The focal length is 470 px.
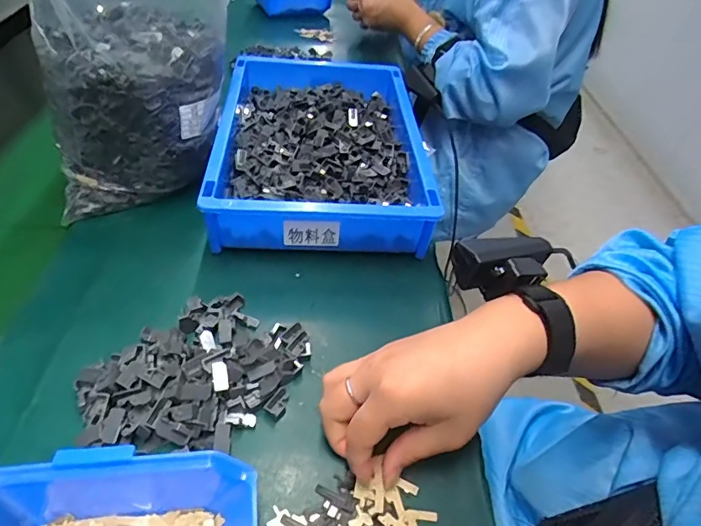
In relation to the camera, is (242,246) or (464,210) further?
(464,210)

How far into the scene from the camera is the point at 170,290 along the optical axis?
409mm

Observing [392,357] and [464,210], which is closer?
[392,357]

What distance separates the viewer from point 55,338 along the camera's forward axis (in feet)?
1.19

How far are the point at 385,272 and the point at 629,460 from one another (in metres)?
0.25

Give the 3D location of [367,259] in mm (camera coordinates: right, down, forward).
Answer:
(16, -3, 449)

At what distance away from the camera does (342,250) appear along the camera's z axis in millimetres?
444

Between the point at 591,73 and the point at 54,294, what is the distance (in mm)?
1189

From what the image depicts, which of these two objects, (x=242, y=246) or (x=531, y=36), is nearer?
(x=242, y=246)

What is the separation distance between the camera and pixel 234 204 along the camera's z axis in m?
0.39

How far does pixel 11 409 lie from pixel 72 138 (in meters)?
0.24

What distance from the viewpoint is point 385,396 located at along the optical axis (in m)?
0.28

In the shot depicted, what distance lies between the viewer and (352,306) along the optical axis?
1.415 ft

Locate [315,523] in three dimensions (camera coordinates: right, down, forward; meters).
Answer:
(-0.021, 0.158, 0.285)

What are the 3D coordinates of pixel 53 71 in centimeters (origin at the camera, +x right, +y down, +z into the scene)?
(-24.6, -15.9, 38.9)

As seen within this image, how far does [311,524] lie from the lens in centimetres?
28.4

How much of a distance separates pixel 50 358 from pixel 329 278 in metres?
0.23

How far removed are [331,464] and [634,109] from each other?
1.40m

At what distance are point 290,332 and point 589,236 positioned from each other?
6.026 feet

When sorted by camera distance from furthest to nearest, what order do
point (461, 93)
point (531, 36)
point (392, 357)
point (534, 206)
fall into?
point (534, 206)
point (461, 93)
point (531, 36)
point (392, 357)

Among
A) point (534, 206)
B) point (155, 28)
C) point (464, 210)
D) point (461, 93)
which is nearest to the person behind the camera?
point (155, 28)

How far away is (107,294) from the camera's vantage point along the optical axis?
1.315 ft

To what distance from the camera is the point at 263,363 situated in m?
0.35
